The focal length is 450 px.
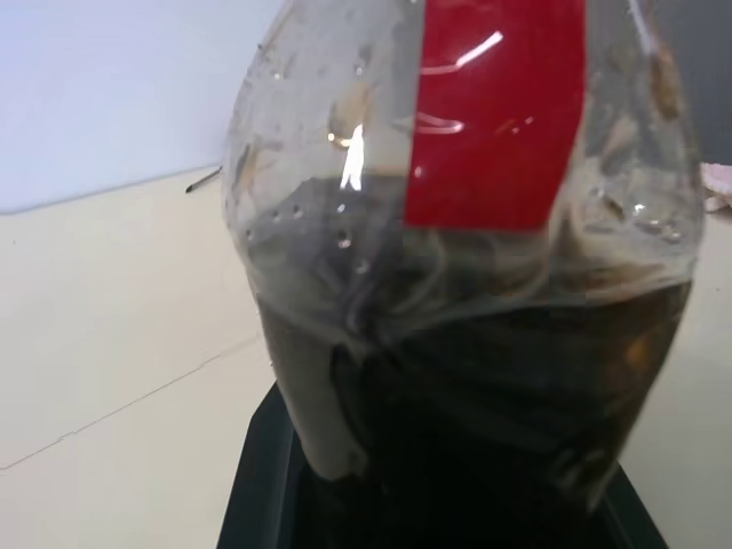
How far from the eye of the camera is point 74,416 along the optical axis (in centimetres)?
20.7

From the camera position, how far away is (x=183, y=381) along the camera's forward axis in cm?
22.5

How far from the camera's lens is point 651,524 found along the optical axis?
6.2 cm

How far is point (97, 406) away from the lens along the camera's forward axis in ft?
0.697

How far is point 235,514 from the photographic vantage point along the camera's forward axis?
55mm

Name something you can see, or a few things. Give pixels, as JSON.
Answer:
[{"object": "drink", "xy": [480, 400]}, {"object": "bottle", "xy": [456, 287]}]

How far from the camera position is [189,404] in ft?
0.693

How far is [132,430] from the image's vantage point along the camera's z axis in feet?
0.651
